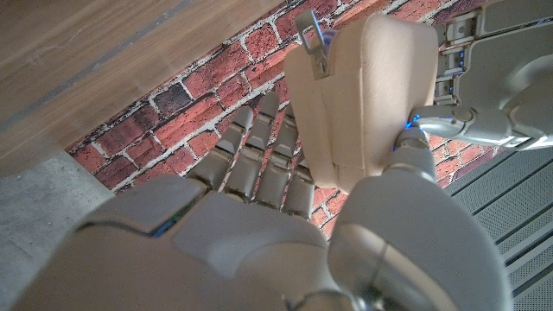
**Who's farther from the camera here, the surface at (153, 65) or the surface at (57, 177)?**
The surface at (57, 177).

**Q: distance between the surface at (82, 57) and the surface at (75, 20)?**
68mm.

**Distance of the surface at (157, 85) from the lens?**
488mm.

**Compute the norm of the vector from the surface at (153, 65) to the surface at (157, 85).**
131mm.

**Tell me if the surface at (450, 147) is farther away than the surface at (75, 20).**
Yes.

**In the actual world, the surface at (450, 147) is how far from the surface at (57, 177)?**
1258mm.

